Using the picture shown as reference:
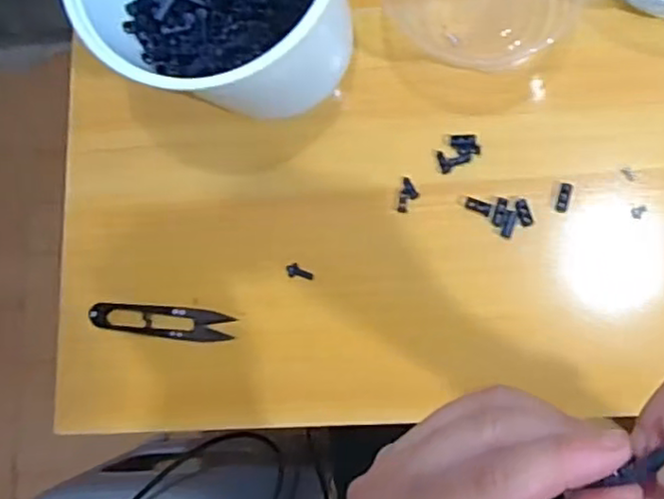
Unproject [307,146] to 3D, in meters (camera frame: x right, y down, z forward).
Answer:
(-0.013, -0.074, 0.497)

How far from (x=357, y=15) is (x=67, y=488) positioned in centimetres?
59.0

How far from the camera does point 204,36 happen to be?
0.470 metres

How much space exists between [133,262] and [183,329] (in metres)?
0.059

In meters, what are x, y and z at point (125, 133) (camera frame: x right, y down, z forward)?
(-0.142, -0.083, 0.523)

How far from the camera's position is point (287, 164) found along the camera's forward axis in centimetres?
49.7

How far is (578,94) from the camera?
446mm

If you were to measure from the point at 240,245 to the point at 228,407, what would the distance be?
0.368 feet

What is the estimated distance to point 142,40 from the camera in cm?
46.5

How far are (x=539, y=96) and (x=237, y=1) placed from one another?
21.3cm

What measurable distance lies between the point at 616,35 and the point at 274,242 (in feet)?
0.927

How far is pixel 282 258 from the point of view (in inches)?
18.92

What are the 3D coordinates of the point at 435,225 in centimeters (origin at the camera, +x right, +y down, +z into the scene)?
(7.4, -1.6, 45.4)

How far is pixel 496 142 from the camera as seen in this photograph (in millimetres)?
453

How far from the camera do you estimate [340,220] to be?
18.66 inches

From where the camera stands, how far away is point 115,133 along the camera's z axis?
526 millimetres

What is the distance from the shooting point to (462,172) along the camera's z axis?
455 millimetres

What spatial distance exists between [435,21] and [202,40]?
158 mm
